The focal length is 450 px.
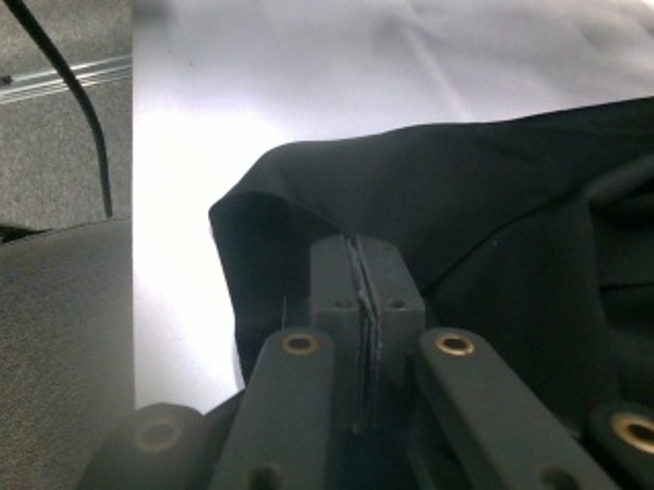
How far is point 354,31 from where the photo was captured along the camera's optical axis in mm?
189

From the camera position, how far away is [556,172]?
0.14m

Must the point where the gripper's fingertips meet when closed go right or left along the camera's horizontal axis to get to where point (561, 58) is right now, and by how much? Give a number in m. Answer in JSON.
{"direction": "right", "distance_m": 0.090}

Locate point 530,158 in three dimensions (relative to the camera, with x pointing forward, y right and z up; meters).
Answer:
(0.148, 0.067, 0.029)

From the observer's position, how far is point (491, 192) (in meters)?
0.14

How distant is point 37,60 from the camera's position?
1265mm

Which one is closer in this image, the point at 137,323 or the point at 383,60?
the point at 137,323

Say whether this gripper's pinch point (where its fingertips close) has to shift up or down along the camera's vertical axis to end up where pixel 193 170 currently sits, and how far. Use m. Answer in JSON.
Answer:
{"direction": "up", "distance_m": 0.033}

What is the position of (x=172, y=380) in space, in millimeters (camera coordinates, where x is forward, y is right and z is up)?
(119, -42, -37)

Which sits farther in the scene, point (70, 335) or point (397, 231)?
point (70, 335)

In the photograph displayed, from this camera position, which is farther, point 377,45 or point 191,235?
point 377,45

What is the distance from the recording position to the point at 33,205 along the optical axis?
3.386 ft

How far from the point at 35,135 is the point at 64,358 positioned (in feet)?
3.89

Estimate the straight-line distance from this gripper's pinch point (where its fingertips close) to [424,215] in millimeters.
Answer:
33

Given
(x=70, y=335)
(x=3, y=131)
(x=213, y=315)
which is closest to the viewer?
(x=213, y=315)

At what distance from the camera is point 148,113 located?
6.56 inches

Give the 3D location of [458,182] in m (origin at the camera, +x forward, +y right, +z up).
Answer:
(0.139, 0.041, 0.019)

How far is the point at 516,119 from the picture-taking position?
0.16m

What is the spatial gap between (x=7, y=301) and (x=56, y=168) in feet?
3.40

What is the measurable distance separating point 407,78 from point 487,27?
4.8cm

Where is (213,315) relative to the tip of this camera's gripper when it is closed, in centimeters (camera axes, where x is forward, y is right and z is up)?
(1.3, -3.7, -1.4)

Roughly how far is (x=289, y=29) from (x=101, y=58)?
1.32 meters

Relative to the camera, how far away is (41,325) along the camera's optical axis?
208 millimetres

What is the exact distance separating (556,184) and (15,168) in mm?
1287

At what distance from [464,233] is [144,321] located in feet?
0.32

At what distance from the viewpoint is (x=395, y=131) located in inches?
6.04

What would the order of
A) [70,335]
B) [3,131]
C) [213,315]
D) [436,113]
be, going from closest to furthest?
[213,315] < [436,113] < [70,335] < [3,131]
